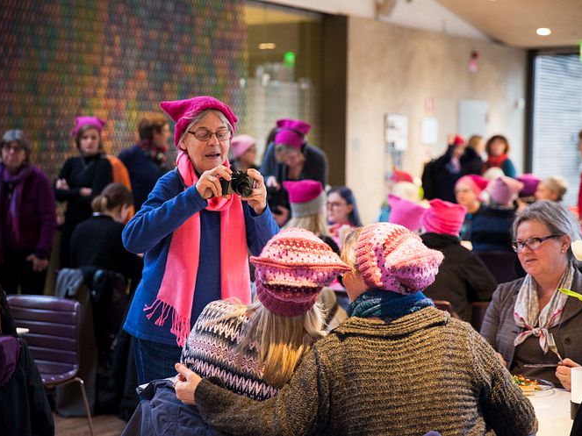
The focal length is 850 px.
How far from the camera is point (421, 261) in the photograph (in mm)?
2036

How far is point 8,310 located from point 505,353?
195cm

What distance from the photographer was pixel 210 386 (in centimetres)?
217

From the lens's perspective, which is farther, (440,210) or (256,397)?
(440,210)

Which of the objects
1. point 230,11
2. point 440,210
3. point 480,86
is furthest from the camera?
point 480,86

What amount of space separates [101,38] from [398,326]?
631cm

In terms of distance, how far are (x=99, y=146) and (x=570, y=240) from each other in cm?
440

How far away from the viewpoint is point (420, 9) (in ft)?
39.5

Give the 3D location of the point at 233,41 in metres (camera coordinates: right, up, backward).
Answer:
(-0.62, 1.92, -9.24)

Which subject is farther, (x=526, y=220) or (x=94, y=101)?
(x=94, y=101)

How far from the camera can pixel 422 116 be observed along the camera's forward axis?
39.8 feet

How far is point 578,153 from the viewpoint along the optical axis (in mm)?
14872

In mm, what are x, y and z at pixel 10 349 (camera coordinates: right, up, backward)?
(-1056, -495, -3197)

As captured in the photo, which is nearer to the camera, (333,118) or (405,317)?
(405,317)

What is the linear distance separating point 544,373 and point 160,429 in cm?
149

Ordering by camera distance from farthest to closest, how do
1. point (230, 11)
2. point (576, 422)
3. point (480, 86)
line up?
point (480, 86) > point (230, 11) > point (576, 422)

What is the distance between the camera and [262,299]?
213 cm

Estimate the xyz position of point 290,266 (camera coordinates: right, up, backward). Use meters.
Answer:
(0.00, -0.12, -2.05)

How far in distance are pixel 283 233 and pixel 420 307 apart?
0.38 meters

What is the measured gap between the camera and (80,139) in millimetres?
6592

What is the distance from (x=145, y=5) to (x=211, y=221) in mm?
5699

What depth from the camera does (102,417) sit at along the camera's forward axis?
5168 mm

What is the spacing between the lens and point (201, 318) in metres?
2.31
